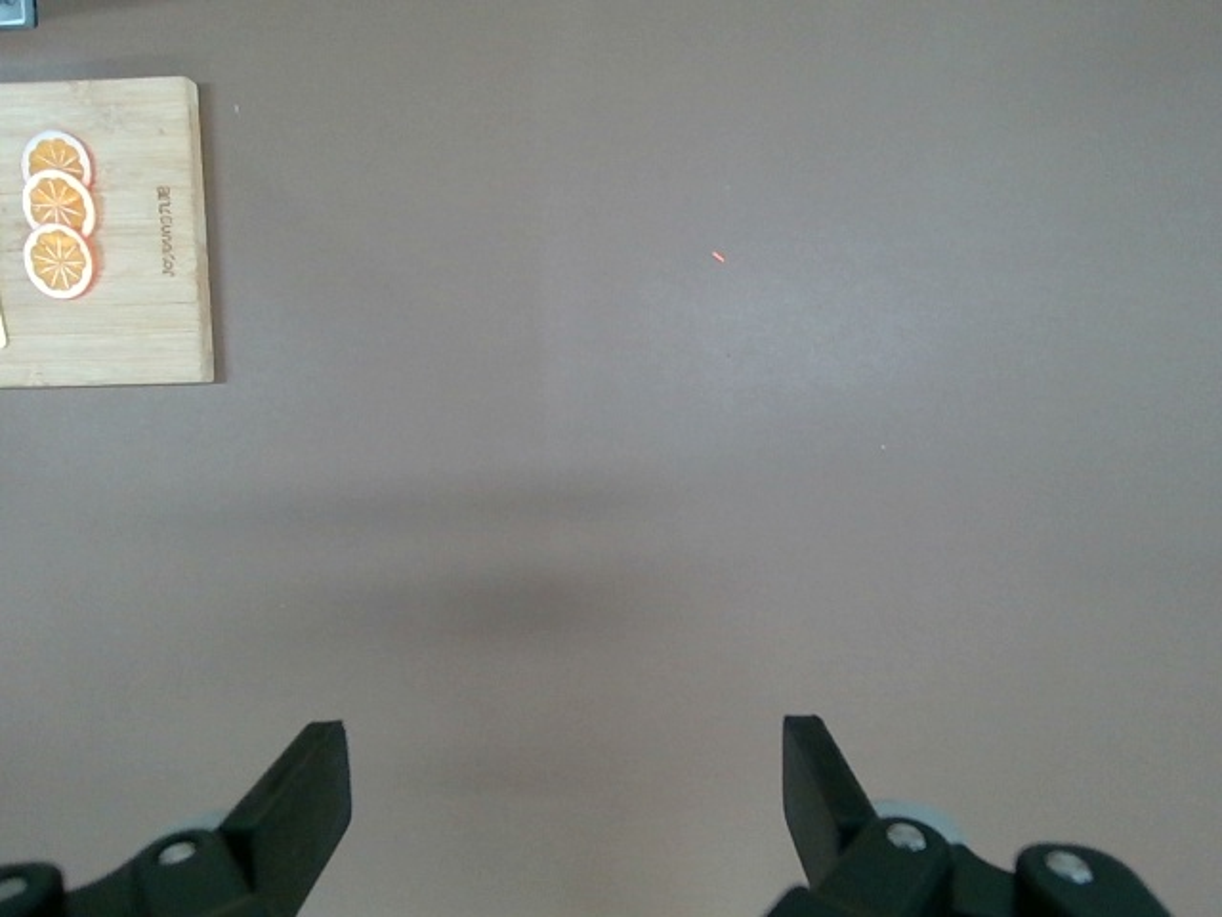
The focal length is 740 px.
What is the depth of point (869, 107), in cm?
54.8
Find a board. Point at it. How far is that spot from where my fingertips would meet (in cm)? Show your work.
Where the fingertips would meet: at (567, 730), depth ~ 16.4 cm
Board: at (138, 329), depth ~ 58.6 cm
Forward = object depth - fingertip depth = 58.6 - 16.4 = 42.2 cm
Right of the fingertips ~ -37.1 cm
Down from the fingertips ~ -16.5 cm
Straight-line distance = sqrt(forward**2 + right**2 + down**2) = sqrt(42.2**2 + (-37.1)**2 + (-16.5)**2) = 58.6 cm
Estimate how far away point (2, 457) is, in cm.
62.3
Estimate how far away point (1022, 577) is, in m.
0.572
